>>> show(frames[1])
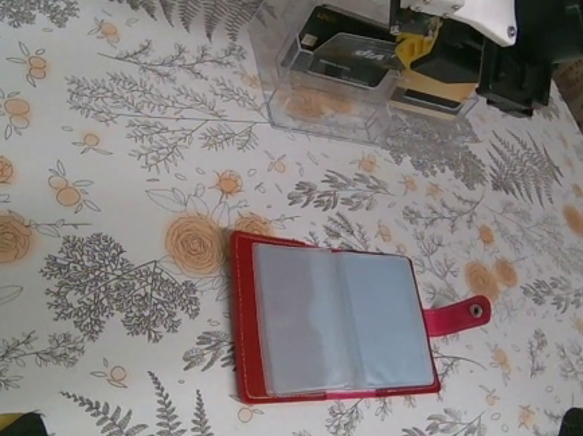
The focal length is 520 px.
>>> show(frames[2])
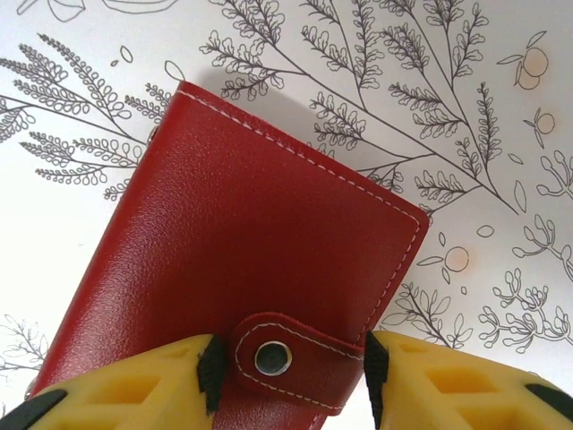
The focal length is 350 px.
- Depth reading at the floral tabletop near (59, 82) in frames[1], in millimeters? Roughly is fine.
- ~322 mm.
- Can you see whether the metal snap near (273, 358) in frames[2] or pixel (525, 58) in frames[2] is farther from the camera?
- Pixel (525, 58) in frames[2].
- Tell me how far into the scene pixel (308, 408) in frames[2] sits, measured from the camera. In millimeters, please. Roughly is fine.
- ~95 mm.
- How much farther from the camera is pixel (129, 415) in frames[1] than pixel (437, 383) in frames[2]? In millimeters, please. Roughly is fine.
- 183 mm.
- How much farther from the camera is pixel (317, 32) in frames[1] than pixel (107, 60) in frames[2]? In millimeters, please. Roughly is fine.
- 289 mm.
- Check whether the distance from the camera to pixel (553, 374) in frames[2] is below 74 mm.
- No.
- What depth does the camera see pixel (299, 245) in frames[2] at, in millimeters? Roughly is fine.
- ~91 mm.
